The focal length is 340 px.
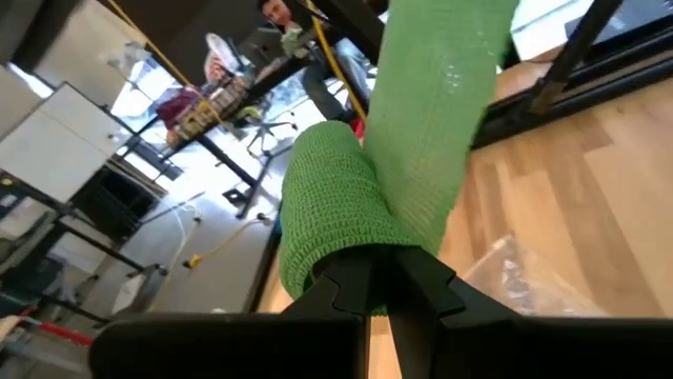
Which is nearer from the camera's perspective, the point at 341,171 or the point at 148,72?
the point at 341,171

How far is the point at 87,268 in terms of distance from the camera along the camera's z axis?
376.2cm

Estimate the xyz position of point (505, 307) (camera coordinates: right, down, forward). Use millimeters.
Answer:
(30, 21, 62)

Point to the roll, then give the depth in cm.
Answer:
(327, 200), 10.3 cm

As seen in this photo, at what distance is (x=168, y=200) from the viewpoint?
4.532 m

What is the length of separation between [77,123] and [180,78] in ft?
4.550

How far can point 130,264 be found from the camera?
3.405 meters

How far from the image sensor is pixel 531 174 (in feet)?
1.462

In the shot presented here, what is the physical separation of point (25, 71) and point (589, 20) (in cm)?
531.0

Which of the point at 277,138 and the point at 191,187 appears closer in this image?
the point at 277,138

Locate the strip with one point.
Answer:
(431, 105)

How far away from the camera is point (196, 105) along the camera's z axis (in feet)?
7.476

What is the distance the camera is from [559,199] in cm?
39.8

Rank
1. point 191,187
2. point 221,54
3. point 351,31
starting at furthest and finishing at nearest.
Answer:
point 191,187 > point 221,54 > point 351,31

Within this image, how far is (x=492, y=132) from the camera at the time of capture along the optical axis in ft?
1.686

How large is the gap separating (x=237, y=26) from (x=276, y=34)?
1.369 m

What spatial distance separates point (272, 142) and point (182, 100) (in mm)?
1333

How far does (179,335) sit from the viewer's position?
0.114 ft

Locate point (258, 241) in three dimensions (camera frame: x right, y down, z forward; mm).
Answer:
(-596, 353, 2483)
